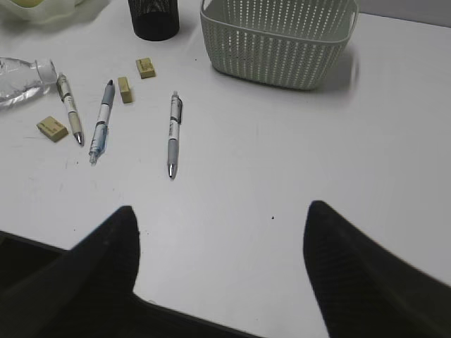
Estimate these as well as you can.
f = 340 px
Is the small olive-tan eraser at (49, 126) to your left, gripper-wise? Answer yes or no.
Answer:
Yes
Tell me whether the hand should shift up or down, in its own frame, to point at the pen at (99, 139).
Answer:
Down
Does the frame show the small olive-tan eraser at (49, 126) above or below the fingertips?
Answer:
Above
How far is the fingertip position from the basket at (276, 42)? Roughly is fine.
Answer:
36 centimeters
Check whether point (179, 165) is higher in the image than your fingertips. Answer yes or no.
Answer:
Yes
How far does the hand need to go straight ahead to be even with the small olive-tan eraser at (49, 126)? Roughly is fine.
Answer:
32 centimeters
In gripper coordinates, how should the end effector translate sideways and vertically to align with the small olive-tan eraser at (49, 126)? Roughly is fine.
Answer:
Left by 21 centimeters; down by 7 centimeters
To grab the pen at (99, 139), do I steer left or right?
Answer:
Left
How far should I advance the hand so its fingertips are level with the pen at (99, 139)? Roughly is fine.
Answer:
31 centimeters
